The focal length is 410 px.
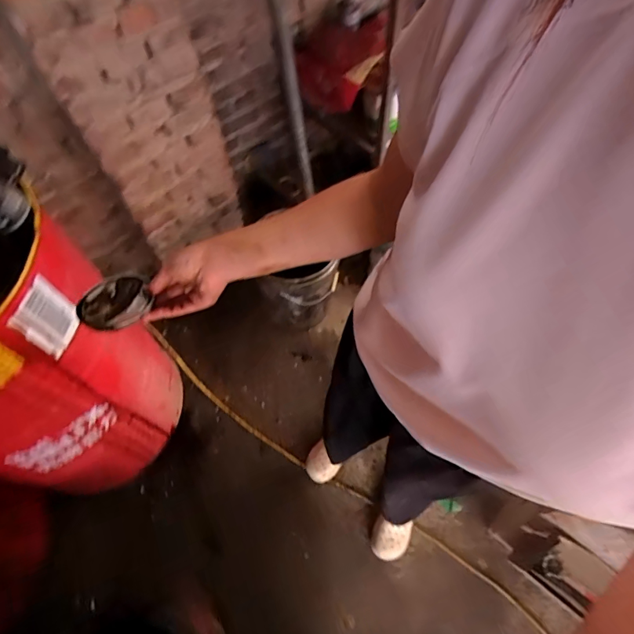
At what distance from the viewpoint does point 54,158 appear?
110.0 cm

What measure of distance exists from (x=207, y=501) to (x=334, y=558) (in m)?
0.429

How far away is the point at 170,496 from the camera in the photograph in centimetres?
131.3

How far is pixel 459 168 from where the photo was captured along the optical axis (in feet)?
0.739

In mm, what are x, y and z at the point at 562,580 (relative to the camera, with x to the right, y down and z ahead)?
(509, 547, 857)

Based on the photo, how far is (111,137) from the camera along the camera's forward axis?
3.456 feet

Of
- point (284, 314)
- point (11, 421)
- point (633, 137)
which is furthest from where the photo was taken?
point (284, 314)

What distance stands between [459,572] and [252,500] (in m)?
0.649

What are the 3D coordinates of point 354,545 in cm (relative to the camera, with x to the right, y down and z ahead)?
(11.3, 67.8, 122.4)

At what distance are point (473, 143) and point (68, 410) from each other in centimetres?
96.3

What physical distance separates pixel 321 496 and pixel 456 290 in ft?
3.988

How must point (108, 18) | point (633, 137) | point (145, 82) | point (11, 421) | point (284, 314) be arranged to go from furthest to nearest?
point (284, 314) → point (145, 82) → point (108, 18) → point (11, 421) → point (633, 137)

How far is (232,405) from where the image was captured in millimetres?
1433

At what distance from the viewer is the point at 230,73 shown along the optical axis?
1.320 m

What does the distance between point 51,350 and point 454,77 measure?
32.59 inches

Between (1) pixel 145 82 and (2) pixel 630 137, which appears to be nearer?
(2) pixel 630 137

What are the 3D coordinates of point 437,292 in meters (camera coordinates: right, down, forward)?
(0.074, -0.015, 0.255)

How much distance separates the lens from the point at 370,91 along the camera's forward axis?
1.256 metres

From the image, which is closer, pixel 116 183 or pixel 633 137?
pixel 633 137

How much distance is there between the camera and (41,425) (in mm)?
850

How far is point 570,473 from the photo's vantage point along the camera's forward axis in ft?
0.738

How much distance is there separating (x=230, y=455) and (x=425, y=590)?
2.315 ft

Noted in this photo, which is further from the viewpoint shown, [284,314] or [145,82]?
[284,314]
